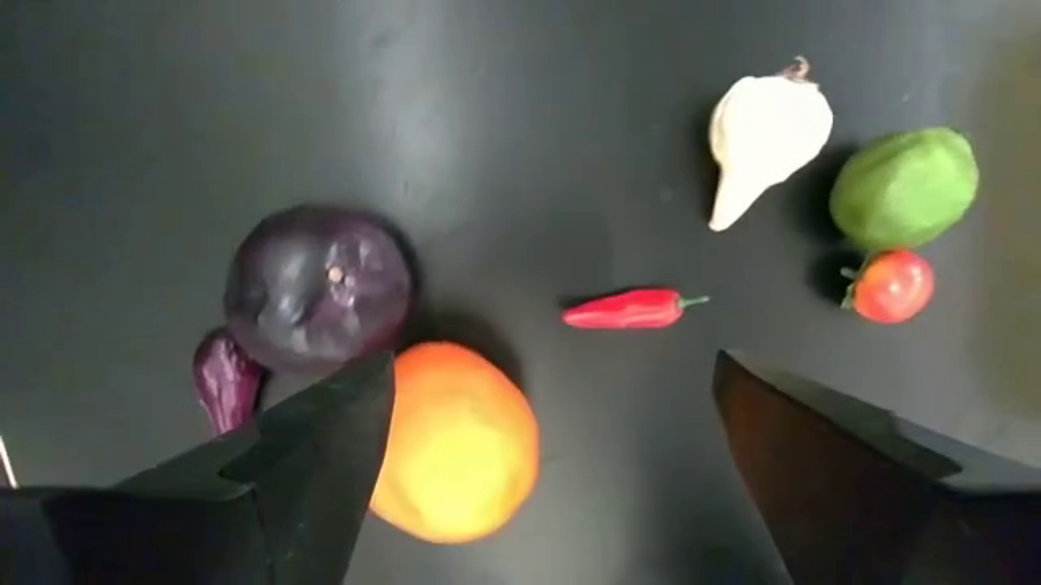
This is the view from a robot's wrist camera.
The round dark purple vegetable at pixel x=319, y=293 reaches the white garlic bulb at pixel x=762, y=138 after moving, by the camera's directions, 0.16 m to the right, 0.06 m up and 0.02 m forward.
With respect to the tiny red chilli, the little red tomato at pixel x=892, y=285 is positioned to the right in the frame.
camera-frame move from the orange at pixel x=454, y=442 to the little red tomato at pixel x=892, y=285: 0.18 m to the right, 0.05 m up and 0.04 m forward
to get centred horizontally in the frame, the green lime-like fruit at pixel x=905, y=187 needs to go left.
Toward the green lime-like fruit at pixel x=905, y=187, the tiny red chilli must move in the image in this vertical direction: up.
